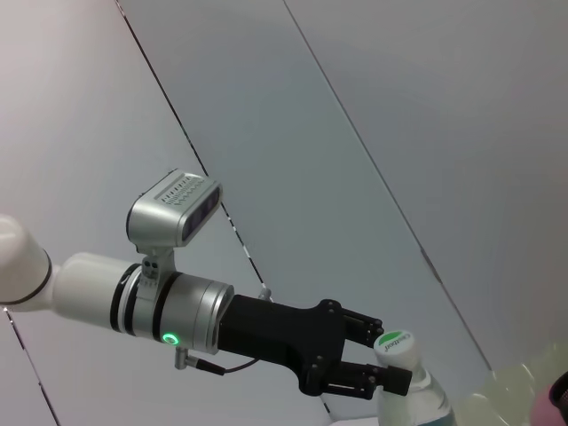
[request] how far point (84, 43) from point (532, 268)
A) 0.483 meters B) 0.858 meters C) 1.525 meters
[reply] B
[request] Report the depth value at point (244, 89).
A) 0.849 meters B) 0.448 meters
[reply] A
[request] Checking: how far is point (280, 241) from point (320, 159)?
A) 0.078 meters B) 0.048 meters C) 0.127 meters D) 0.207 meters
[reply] D
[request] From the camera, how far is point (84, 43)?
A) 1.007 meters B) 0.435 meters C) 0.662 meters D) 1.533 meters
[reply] A
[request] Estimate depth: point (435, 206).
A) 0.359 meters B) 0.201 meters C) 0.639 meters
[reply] C
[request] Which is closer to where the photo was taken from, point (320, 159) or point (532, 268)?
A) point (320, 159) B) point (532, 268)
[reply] B
